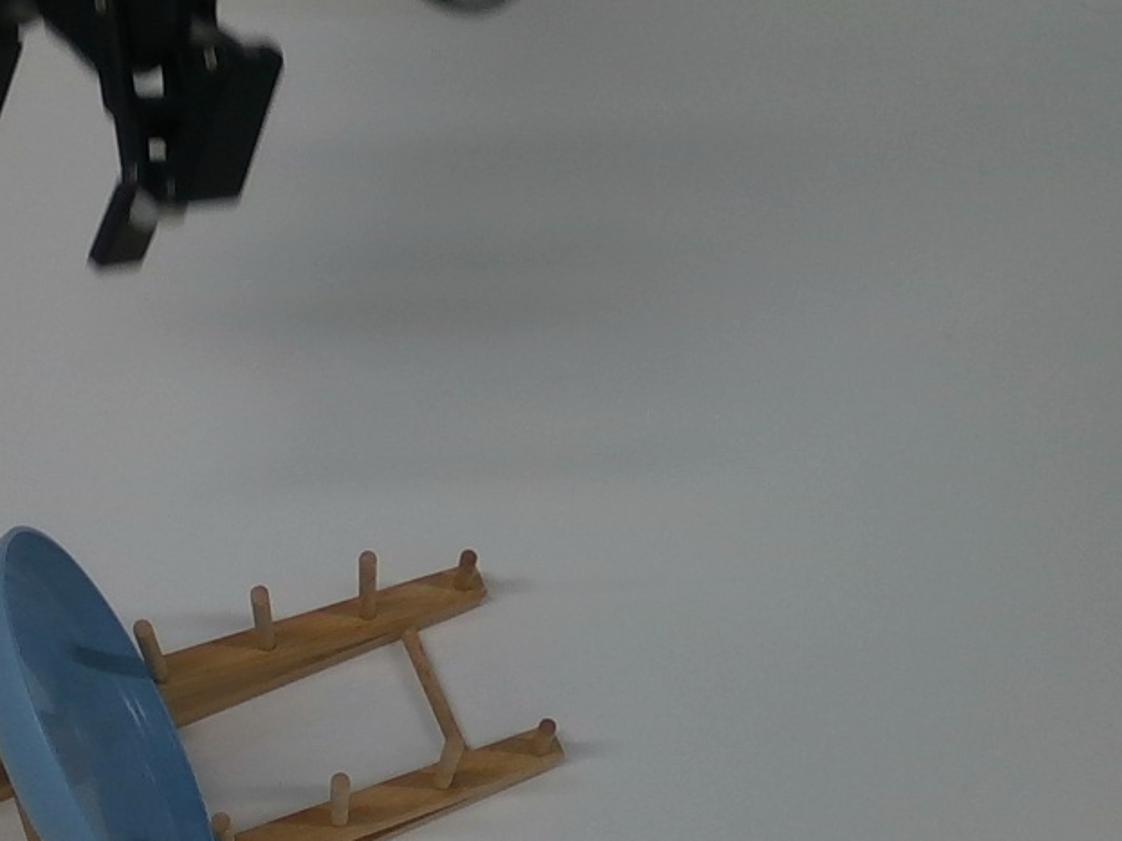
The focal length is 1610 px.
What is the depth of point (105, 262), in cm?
57.2
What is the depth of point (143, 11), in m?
0.529
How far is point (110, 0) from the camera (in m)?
0.527
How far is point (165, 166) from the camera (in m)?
0.536
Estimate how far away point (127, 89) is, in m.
0.535
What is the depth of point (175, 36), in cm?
52.6
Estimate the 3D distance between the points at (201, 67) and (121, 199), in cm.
6.1
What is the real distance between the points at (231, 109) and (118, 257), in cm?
7.2
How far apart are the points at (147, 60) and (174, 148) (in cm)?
3.4
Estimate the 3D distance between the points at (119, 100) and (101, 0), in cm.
3.2
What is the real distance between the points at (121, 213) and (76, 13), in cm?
6.9
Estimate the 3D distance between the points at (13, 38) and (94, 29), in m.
0.078
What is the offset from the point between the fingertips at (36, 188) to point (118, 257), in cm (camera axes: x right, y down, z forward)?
3.5, 2.9, -3.0
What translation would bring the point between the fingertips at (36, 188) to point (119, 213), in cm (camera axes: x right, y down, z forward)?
3.7, 1.5, -3.8
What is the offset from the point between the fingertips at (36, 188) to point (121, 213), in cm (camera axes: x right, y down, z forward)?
3.8, 1.5, -3.8
